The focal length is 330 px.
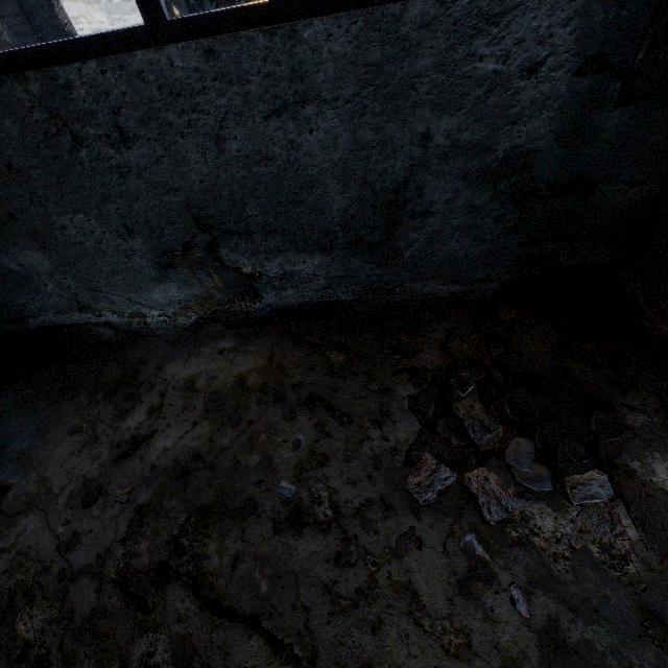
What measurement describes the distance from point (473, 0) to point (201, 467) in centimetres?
385

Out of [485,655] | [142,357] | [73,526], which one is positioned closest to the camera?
[485,655]

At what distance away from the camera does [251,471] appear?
291 centimetres

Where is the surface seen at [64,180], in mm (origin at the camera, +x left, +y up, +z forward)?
(2179, 1243, 2697)

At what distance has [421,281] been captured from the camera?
352 cm

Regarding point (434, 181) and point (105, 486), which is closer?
point (434, 181)

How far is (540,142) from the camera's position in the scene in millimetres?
2508

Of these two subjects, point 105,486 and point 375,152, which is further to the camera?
point 105,486

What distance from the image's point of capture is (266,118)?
2.38 m

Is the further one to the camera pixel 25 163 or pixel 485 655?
pixel 25 163

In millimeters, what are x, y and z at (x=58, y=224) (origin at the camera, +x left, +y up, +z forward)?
(2470, 980, 3000)

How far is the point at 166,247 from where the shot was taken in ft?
10.5

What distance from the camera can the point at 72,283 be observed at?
11.5 ft

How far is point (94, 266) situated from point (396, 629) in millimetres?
3986

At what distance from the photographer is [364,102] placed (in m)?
2.31

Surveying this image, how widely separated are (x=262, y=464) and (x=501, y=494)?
1.92 meters

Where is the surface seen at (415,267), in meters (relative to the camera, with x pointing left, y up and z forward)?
(-0.83, 0.67, 3.39)

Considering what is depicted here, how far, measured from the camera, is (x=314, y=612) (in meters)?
2.24

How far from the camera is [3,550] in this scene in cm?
276

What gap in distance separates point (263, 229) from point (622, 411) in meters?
3.48

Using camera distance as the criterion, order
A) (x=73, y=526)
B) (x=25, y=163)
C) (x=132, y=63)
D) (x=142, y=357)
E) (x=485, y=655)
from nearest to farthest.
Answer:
(x=485, y=655) < (x=132, y=63) < (x=25, y=163) < (x=73, y=526) < (x=142, y=357)

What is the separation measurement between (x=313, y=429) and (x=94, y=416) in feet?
7.76

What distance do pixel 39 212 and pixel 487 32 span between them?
3694 mm
